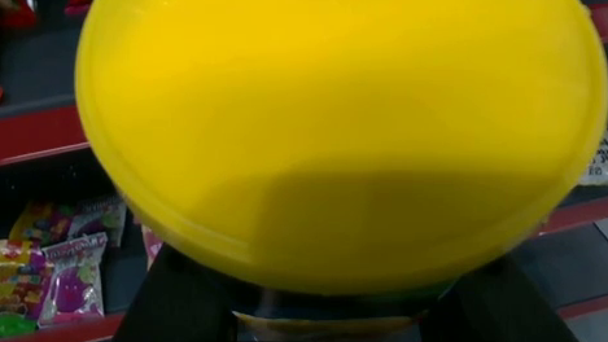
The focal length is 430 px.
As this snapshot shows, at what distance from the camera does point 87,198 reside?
817mm

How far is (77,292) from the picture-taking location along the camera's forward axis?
671 mm

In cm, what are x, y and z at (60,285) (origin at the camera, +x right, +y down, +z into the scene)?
(-40.3, 19.0, 68.1)

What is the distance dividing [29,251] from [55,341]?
0.169 metres

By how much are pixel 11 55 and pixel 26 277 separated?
0.452 meters

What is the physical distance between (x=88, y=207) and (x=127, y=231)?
4.40 inches

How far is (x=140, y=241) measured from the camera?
2.438ft

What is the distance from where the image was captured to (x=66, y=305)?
667mm

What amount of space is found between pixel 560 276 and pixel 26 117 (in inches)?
48.12

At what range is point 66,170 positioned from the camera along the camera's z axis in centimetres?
84.0

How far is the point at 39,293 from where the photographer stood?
69.1 cm

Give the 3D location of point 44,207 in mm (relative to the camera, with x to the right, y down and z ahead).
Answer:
(-510, 73, 806)

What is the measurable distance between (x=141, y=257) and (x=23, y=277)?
0.206m

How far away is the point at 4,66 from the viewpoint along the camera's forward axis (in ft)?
1.343

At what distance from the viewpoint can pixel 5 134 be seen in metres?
0.360

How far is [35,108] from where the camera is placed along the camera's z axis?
1.170 ft

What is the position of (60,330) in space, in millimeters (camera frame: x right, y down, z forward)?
(-394, 259, 667)
